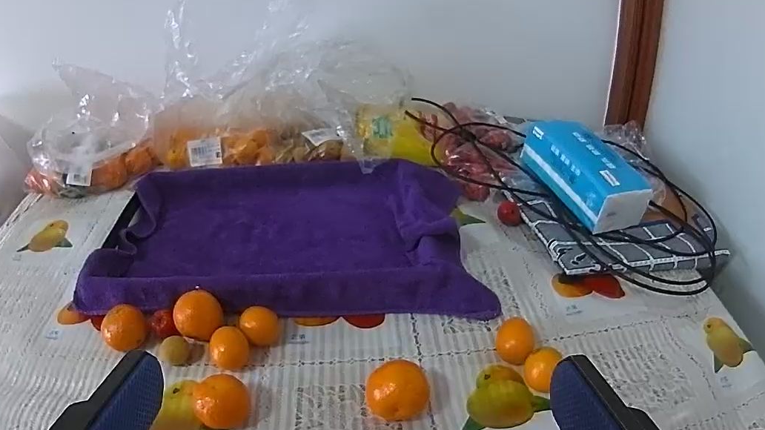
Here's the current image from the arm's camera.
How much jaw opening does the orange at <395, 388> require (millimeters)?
Approx. 43 millimeters
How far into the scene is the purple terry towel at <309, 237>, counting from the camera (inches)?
Approx. 18.9 inches
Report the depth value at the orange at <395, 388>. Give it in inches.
Approx. 11.6 inches
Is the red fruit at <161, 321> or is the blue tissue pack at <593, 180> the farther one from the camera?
The blue tissue pack
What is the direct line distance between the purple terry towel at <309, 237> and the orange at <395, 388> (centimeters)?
Approx. 22.3 centimeters
